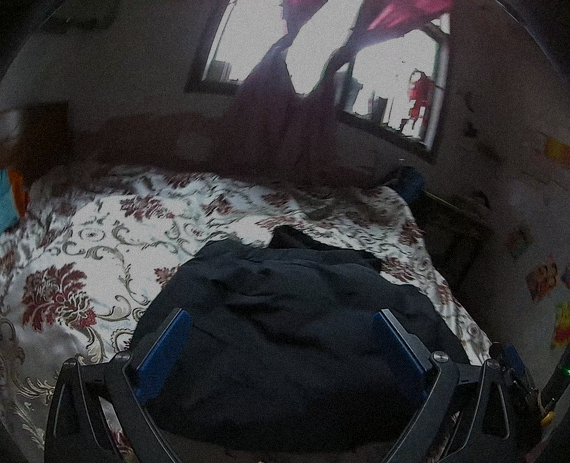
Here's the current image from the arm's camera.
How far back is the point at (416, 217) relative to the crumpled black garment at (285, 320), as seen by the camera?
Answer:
910 millimeters.
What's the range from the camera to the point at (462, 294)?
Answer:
1550 millimeters.
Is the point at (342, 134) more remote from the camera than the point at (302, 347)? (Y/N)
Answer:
Y.
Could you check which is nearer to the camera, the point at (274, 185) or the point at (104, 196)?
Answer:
The point at (104, 196).
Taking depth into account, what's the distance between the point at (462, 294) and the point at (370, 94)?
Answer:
1908 millimeters.
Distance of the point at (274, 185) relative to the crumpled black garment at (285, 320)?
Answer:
905 millimeters.
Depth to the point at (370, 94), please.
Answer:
1098 millimeters.
